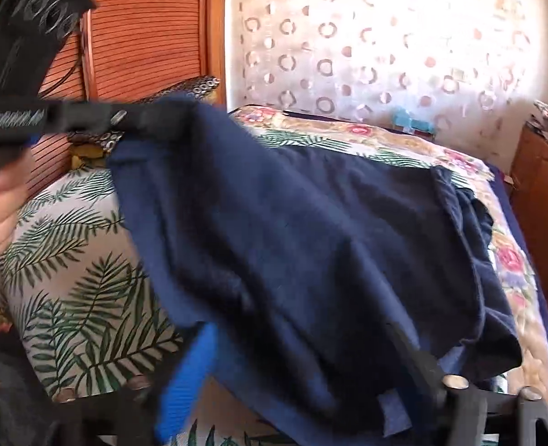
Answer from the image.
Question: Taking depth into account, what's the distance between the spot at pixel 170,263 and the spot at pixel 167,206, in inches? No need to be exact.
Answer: About 1 in

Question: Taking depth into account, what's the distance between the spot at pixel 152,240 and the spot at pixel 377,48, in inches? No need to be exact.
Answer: About 84 in

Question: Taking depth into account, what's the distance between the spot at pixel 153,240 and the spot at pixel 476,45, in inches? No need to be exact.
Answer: About 87 in

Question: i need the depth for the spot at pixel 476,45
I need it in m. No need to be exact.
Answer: About 1.26 m

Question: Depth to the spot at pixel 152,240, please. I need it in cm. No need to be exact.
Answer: About 13 cm

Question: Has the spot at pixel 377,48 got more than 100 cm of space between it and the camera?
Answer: Yes

